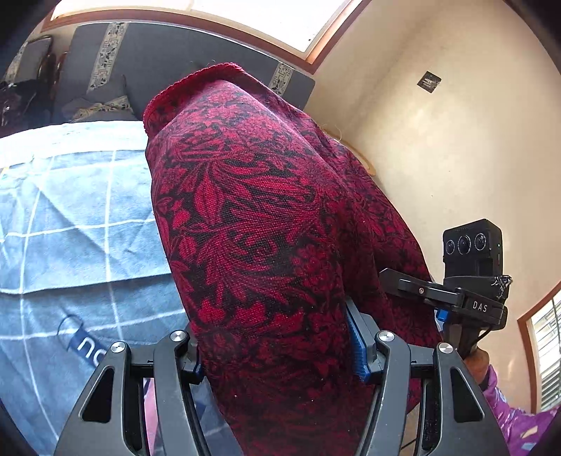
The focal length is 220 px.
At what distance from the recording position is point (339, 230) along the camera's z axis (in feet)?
0.351

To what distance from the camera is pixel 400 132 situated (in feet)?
4.670

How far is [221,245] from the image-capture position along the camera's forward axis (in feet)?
0.278

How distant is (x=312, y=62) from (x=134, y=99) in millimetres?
1209

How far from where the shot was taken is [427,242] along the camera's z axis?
52.42 inches

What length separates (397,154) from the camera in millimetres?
1481

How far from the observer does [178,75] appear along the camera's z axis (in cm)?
77.7

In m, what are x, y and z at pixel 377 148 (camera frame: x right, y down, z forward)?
(0.828, -0.764, 1.618)

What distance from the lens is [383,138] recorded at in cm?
155.8

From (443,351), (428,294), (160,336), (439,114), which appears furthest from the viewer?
(439,114)

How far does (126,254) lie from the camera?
7.74 inches

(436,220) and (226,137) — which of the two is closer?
(226,137)

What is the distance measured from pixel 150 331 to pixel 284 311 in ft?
0.547

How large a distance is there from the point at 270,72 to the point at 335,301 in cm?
135.2

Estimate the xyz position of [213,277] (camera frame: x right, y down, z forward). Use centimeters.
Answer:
(-2.7, 1.6, 8.3)

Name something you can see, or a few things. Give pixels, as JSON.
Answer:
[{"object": "dark grey sofa", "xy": [158, 63]}, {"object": "purple sleeve", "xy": [519, 414]}, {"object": "blue bed cover", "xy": [70, 228]}]

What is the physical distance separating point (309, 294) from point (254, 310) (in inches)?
0.93

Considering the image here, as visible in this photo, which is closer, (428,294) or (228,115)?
(228,115)
